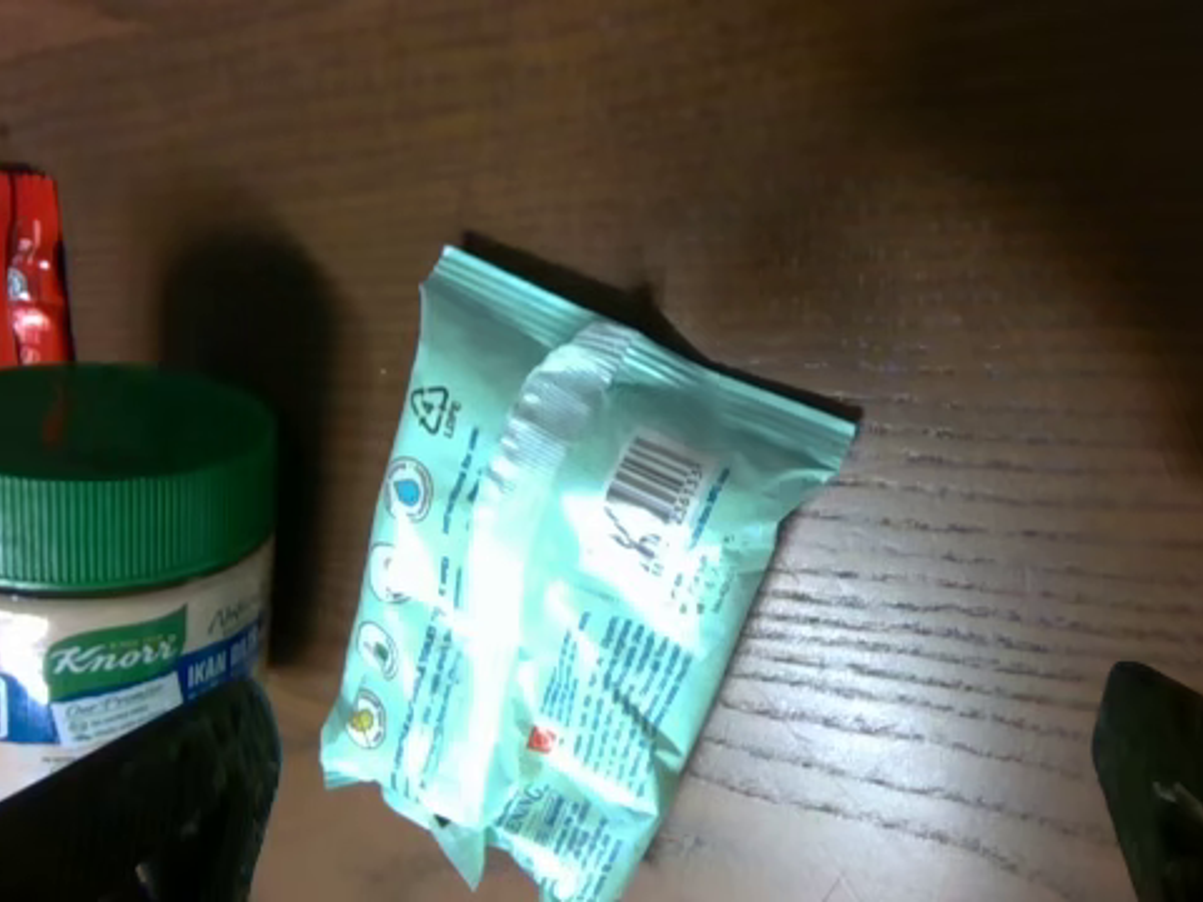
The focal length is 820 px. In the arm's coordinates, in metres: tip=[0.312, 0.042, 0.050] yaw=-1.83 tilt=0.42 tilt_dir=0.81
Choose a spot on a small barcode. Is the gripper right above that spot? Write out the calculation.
Small barcode: at (660, 472)
Going straight down, the gripper lands at: (796, 565)
Error right in the picture ≈ -0.020 m
Error up in the picture ≈ 0.021 m
Picture right, in the arm's axes = (cos(yaw), sin(yaw)) = (cos(-1.83), sin(-1.83)) = (-0.256, -0.967)
Picture up, in the arm's axes = (-sin(yaw), cos(yaw)) = (0.967, -0.256)
Move = error right × picture right + error up × picture up = -0.020 × (-0.256, -0.967) + 0.021 × (0.967, -0.256) = (0.025, 0.014) m
New position = tip + move = (0.312, 0.042) + (0.025, 0.014) = (0.337, 0.056) m
Distance to move = √(0.025² + 0.014²) = 0.029 m
Lined up (within 0.02 m)? 0.029 ≥ 0.02, so no
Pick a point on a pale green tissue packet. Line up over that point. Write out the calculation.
Pale green tissue packet: at (597, 477)
Going straight down, the gripper lands at: (796, 565)
Error right in the picture ≈ -0.031 m
Error up in the picture ≈ 0.019 m
Picture right, in the arm's axes = (cos(yaw), sin(yaw)) = (cos(-1.83), sin(-1.83)) = (-0.256, -0.967)
Picture up, in the arm's axes = (-sin(yaw), cos(yaw)) = (0.967, -0.256)
Move = error right × picture right + error up × picture up = -0.031 × (-0.256, -0.967) + 0.019 × (0.967, -0.256) = (0.026, 0.025) m
New position = tip + move = (0.312, 0.042) + (0.026, 0.025) = (0.338, 0.067) m
Distance to move = √(0.026² + 0.025²) = 0.036 m
Lined up already (within 0.02 m)? 0.036 ≥ 0.02, so no
